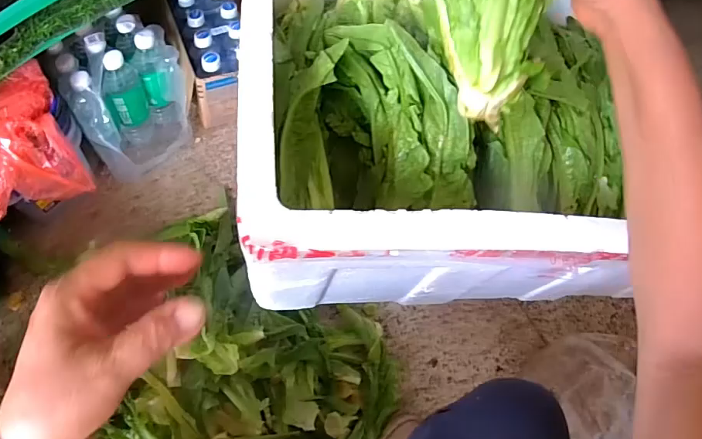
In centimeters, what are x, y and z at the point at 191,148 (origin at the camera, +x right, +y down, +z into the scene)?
(-29.3, -14.2, 85.3)

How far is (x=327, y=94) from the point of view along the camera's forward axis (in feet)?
1.650

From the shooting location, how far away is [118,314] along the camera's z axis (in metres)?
0.244

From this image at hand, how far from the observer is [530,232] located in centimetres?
36.9

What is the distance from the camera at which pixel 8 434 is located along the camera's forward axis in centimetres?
16.2

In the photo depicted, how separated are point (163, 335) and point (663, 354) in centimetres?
27.5

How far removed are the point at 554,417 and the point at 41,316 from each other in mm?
381

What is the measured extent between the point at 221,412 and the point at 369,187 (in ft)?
1.176

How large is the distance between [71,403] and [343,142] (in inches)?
15.19

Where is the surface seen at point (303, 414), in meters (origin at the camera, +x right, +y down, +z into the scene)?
(-0.066, 0.275, 0.635)

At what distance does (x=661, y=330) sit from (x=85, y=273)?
0.316m

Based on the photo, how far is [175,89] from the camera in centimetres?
76.2

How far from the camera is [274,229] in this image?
0.334 metres

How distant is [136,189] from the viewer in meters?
0.809

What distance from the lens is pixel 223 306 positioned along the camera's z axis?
0.669m

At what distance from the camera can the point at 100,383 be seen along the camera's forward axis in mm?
182

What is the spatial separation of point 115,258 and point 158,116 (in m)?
0.723

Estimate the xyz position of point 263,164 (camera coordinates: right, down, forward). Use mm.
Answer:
(-64, -42, 348)
